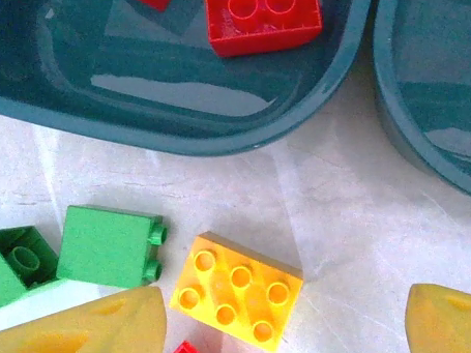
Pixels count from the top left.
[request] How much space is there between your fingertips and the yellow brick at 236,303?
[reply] Estimated at 77 millimeters.
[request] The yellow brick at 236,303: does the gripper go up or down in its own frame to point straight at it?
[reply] Shift down.
